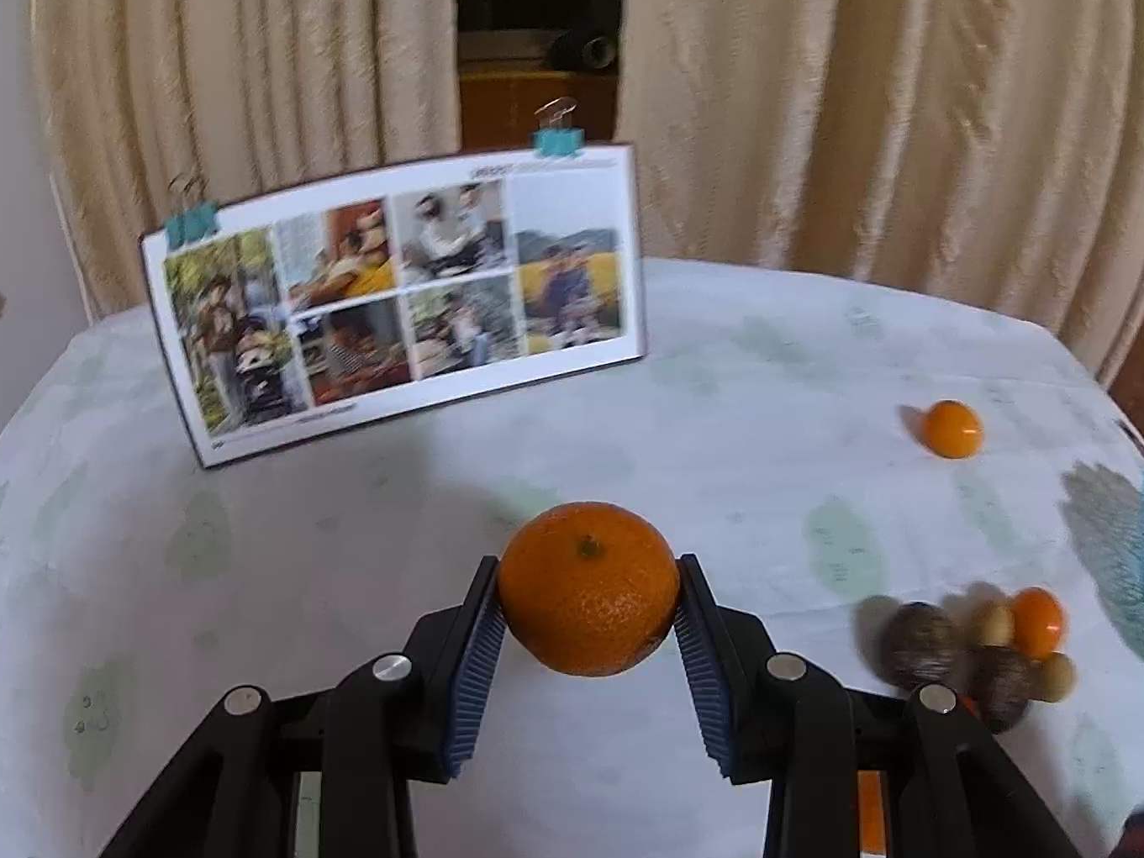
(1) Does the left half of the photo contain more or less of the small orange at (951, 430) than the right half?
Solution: Less
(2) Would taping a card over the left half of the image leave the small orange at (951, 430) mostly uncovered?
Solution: Yes
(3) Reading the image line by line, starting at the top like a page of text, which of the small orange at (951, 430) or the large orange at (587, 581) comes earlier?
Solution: The small orange
